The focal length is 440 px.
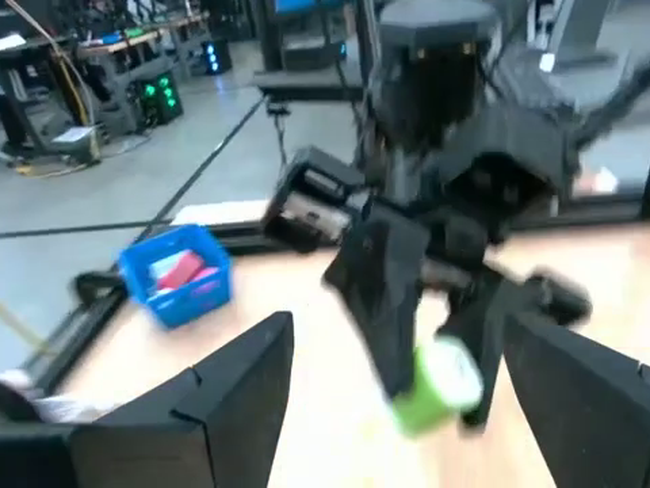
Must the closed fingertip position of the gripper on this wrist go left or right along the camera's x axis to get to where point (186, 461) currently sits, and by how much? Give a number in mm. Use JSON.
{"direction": "left", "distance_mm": 35}

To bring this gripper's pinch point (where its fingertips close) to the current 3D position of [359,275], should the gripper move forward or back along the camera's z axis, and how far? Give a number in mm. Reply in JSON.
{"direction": "forward", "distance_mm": 105}

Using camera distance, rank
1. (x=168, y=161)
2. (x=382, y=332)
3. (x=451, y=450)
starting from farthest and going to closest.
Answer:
(x=168, y=161) > (x=451, y=450) > (x=382, y=332)

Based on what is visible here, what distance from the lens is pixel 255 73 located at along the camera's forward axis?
1.08 m

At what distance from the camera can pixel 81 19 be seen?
13.074 feet

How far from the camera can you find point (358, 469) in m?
0.35

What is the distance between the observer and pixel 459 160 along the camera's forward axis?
0.21 meters

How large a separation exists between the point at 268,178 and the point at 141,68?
2.40 meters

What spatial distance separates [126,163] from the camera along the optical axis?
3.79 m

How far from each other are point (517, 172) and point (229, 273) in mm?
408

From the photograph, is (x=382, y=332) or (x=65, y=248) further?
(x=65, y=248)

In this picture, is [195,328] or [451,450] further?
[195,328]

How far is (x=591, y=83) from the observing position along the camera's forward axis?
3.242 feet

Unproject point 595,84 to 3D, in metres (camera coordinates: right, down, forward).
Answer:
(0.629, -0.371, 0.975)

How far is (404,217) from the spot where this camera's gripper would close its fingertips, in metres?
0.10

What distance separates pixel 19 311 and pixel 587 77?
247.7cm

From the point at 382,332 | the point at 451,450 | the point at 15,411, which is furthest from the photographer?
the point at 451,450

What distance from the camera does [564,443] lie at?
77 mm

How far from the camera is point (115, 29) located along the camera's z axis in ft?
13.97

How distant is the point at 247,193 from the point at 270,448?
285.7cm

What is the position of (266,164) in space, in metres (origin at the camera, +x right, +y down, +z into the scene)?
(-0.421, -0.576, 3.241)

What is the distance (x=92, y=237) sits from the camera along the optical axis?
270.6 centimetres

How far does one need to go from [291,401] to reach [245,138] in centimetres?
361.2

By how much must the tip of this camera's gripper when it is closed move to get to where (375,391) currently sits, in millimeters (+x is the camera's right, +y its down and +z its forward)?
(31, 119, 302)

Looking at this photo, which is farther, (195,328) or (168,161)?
(168,161)

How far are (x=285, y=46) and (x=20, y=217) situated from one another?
2.90 m

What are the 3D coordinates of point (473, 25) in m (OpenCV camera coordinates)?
(0.077, -0.113, 0.221)
